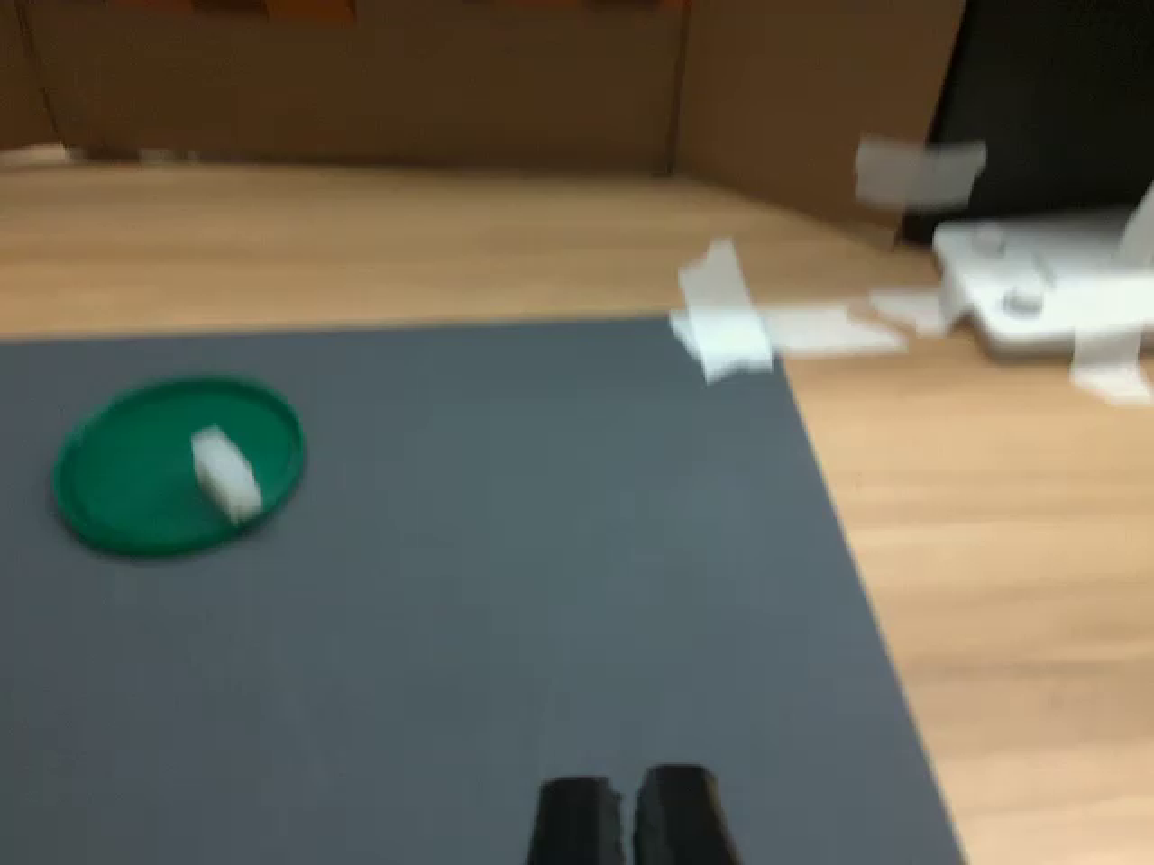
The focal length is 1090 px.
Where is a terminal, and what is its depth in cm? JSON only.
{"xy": [226, 473], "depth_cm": 38.1}
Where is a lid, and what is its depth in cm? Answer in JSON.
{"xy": [146, 469], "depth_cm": 40.4}
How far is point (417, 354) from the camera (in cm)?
46.0
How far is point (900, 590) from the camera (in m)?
0.381
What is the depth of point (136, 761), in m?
0.324
